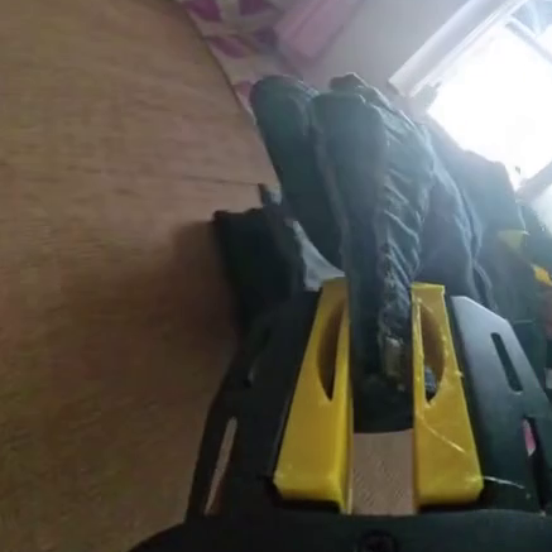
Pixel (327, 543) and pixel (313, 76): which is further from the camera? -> Pixel (313, 76)
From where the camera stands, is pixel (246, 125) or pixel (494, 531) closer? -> Pixel (494, 531)
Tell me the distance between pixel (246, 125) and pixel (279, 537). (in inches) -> 36.8 inches
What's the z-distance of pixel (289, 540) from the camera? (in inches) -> 1.9 inches
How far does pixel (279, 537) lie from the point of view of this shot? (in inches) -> 2.0 inches
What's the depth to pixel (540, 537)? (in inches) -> 1.4 inches
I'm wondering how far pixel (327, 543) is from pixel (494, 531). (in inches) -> 1.1 inches
